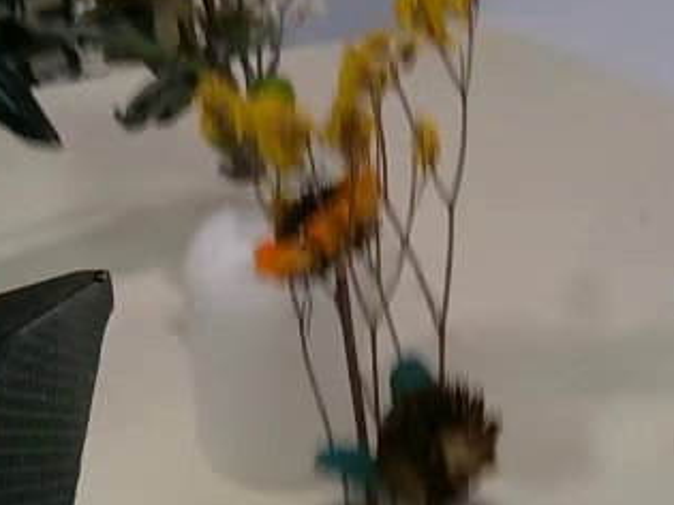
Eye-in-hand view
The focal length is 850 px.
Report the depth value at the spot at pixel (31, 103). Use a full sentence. In camera coordinates, the spot at pixel (31, 103) has a depth of 35.6 cm.
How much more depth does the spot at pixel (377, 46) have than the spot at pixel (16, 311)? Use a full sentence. Along the optical axis, the spot at pixel (377, 46) is offset behind the spot at pixel (16, 311) by 8.6 cm.
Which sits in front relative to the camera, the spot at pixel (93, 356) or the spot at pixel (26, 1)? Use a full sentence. Between the spot at pixel (93, 356) and the spot at pixel (26, 1), the one closer to the camera is the spot at pixel (93, 356).
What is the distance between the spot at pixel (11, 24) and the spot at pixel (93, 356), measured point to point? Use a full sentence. The segment joining the spot at pixel (11, 24) and the spot at pixel (93, 356) has a length of 28.4 cm.
